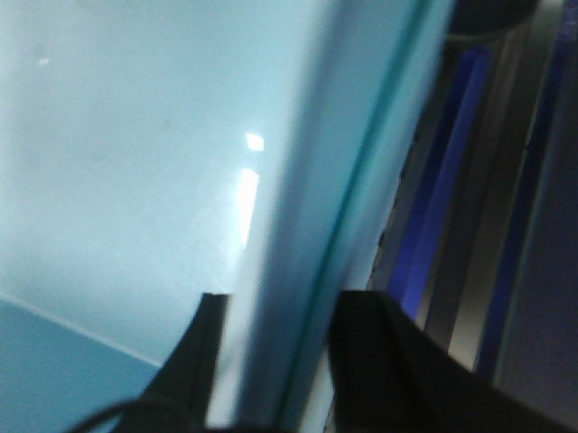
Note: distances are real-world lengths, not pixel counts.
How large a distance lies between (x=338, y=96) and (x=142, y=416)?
2.69 inches

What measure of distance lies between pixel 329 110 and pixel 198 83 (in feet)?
0.525

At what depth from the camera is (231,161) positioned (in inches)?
9.27

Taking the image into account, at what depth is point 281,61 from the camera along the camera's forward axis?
23.3 cm

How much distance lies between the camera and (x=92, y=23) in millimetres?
233

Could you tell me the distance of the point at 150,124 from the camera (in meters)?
0.235

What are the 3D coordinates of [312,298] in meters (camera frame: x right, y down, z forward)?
(0.005, 0.020, 0.091)

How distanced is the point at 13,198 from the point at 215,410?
0.694 ft

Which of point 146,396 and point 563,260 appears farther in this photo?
point 563,260

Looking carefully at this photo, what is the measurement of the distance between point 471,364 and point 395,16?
202 millimetres

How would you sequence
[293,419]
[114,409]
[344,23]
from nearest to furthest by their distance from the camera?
[293,419]
[344,23]
[114,409]

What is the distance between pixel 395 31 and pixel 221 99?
15.3 centimetres

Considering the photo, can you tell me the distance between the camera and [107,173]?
235 millimetres

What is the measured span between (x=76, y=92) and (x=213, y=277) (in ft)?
0.394

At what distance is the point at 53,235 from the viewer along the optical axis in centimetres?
24.0

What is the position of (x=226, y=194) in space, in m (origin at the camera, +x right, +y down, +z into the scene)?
(-0.033, -0.004, 0.235)

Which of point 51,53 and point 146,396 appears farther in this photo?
point 51,53

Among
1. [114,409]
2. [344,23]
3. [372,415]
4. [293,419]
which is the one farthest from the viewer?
[114,409]

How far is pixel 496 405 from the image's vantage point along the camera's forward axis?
0.226 feet

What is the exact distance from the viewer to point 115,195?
0.235m

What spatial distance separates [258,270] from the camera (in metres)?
0.113

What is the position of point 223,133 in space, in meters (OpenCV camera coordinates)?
(-0.034, -0.036, 0.235)

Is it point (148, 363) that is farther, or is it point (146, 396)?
point (148, 363)
